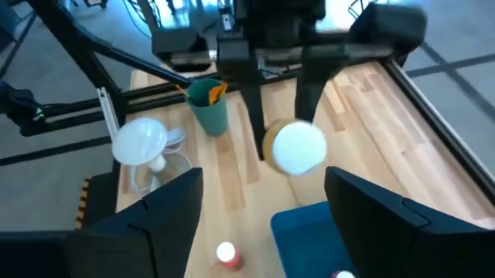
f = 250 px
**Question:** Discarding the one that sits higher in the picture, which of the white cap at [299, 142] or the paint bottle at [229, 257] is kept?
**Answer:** the paint bottle

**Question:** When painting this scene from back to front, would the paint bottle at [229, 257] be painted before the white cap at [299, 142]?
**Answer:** yes

